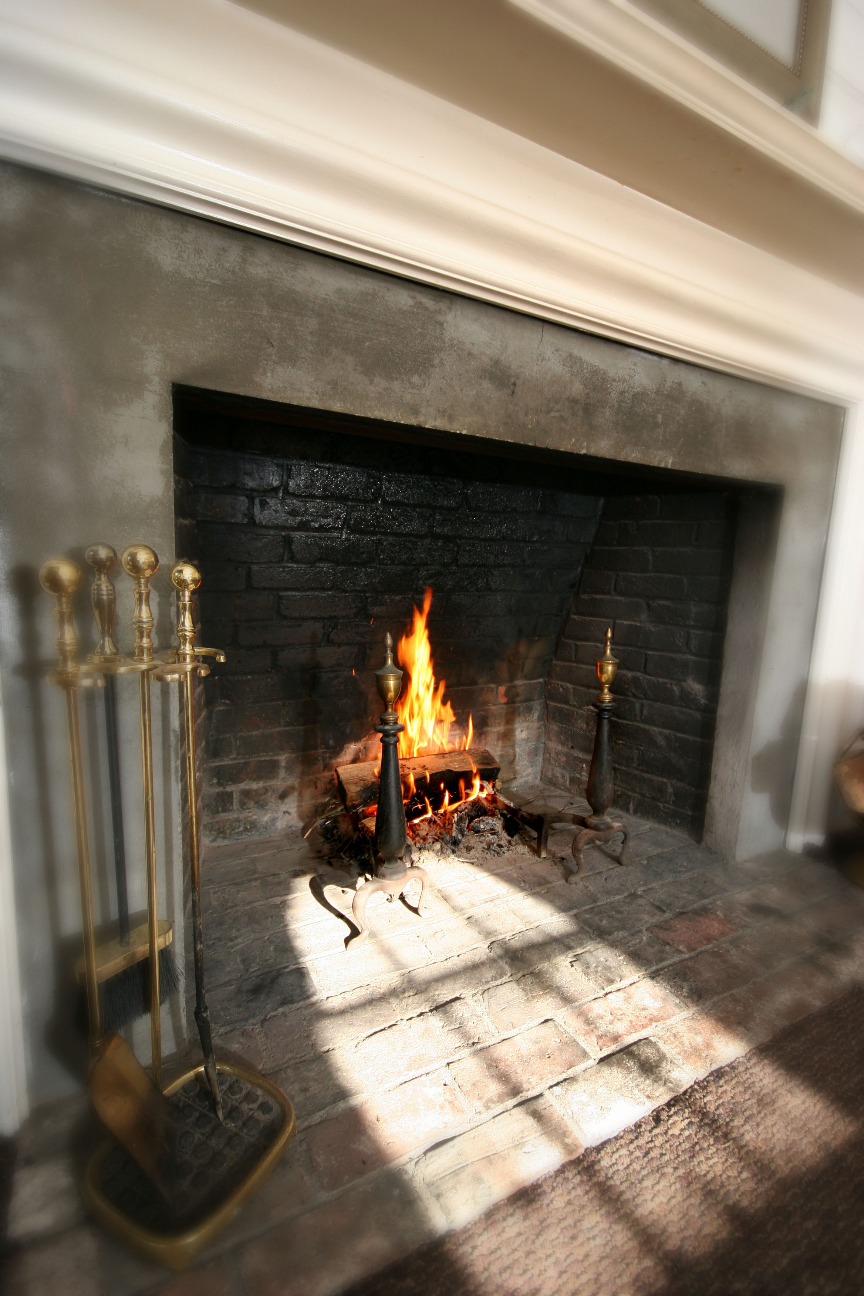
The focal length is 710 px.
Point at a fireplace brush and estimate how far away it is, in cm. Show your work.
Location: (126, 945)
Opposite edges: (98, 544), (134, 1019)
Size in pixels = sqrt((134 - 98)^2 + (1019 - 544)^2) = 476 px
Physical size: about 52.2 cm
Depth = focal length * physical size / size in pixels = 710 * 52.2 / 476 = 77.9 cm
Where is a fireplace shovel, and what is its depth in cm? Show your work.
Location: (106, 1051)
Opposite edges: (49, 564), (169, 1201)
Size in pixels = sqrt((169 - 49)^2 + (1201 - 564)^2) = 648 px
Physical size: about 63.2 cm
Depth = focal length * physical size / size in pixels = 710 * 63.2 / 648 = 69.2 cm
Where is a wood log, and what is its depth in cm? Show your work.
Location: (422, 773)
Opposite edges: (337, 786), (499, 762)
Size in pixels = sqrt((499 - 337)^2 + (786 - 762)^2) = 164 px
Physical size: about 32.7 cm
Depth = focal length * physical size / size in pixels = 710 * 32.7 / 164 = 141.6 cm
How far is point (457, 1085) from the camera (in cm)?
82.5
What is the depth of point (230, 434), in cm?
115.6
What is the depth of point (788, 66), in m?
0.958
